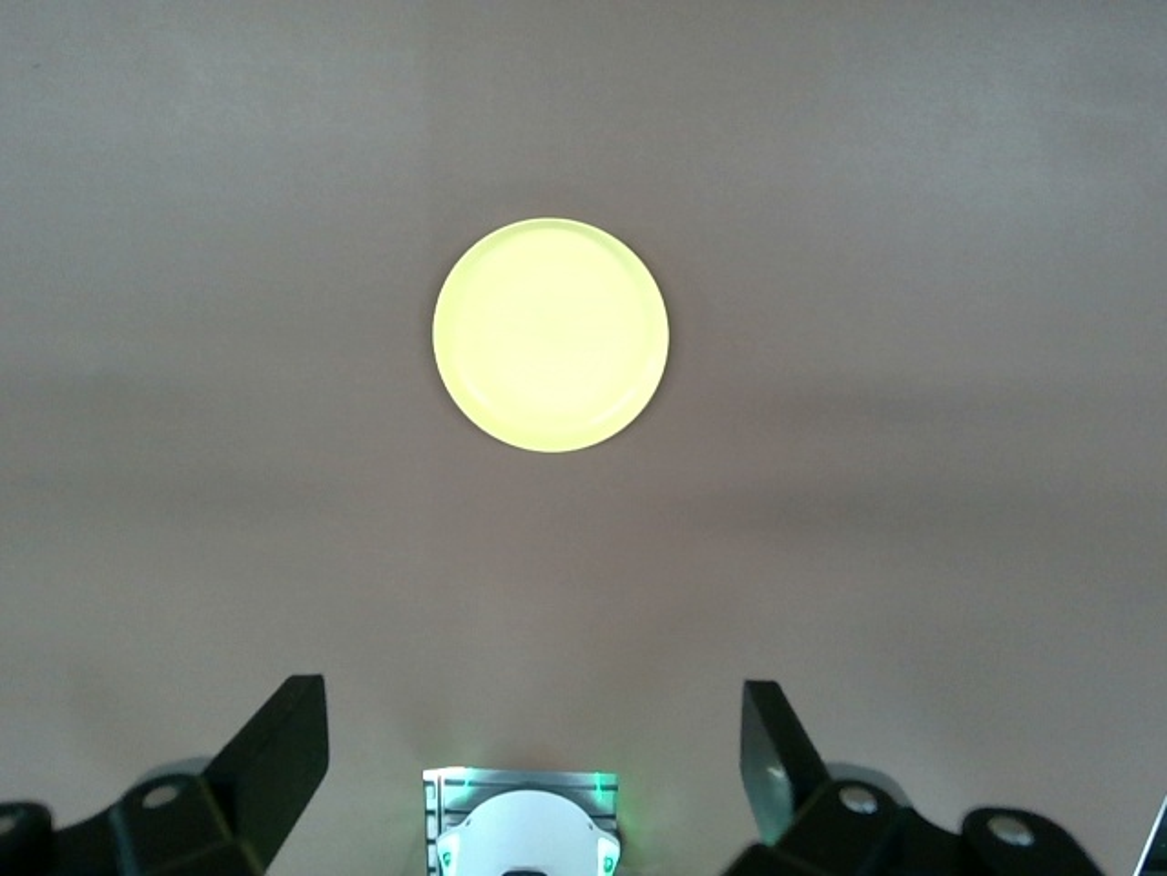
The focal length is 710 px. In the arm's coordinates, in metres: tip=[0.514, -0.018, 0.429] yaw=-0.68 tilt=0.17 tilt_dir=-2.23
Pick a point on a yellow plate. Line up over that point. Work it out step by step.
Yellow plate: at (549, 314)
Where the gripper would land: (567, 365)
Offset right in the picture ≈ -0.013 m
Offset up in the picture ≈ 0.041 m
Picture right, in the arm's axes = (cos(yaw), sin(yaw)) = (cos(-0.68), sin(-0.68)) = (0.778, -0.629)
Picture up, in the arm's axes = (-sin(yaw), cos(yaw)) = (0.629, 0.778)
Move = offset right · picture right + offset up · picture up = -0.013 · (0.778, -0.629) + 0.041 · (0.629, 0.778) = (0.016, 0.040) m
New position = tip + move = (0.514, -0.018) + (0.016, 0.040) = (0.530, 0.022) m
Distance to move = √(0.016² + 0.040²) = 0.043 m
Lined up to begin with (within 0.02 m)? 0.043 ≥ 0.02, so no
